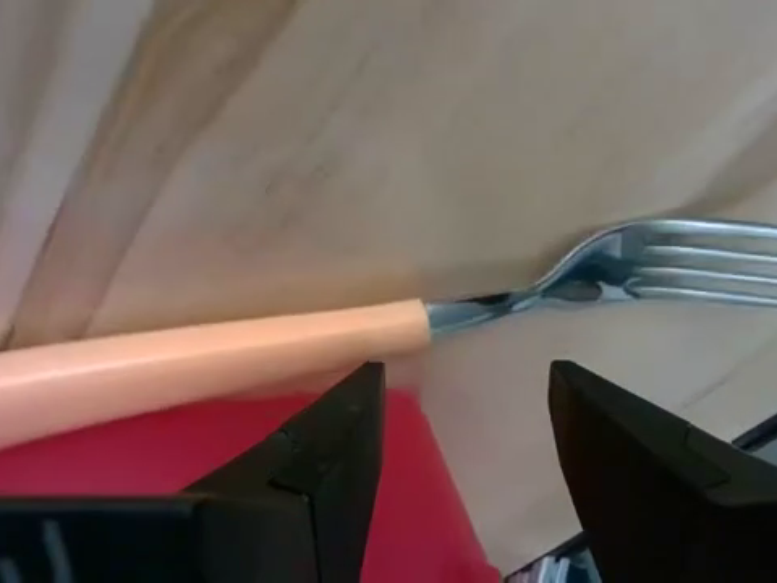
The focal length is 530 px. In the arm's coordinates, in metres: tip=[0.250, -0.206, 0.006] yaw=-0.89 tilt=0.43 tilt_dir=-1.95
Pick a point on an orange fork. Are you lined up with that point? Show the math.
Orange fork: pixel (387, 331)
Where the gripper would land: (450, 325)
Offset right in the image ≈ -0.016 m
Offset up in the image ≈ 0.004 m
Image right, in the arm's axes = (cos(yaw), sin(yaw)) = (cos(-0.89), sin(-0.89)) = (0.629, -0.777)
Image up, in the arm's axes = (-sin(yaw), cos(yaw)) = (0.777, 0.629)
Move = offset right × image right + offset up × image up = -0.016 × (0.629, -0.777) + 0.004 × (0.777, 0.629) = (-0.007, 0.015) m
Target = tip + move = (0.250, -0.206) + (-0.007, 0.015) = (0.243, -0.191) m
Length of the move = √((-0.007)² + 0.015²) = 0.017 m
Lined up (within 0.02 m)? 0.017 < 0.02, so yes
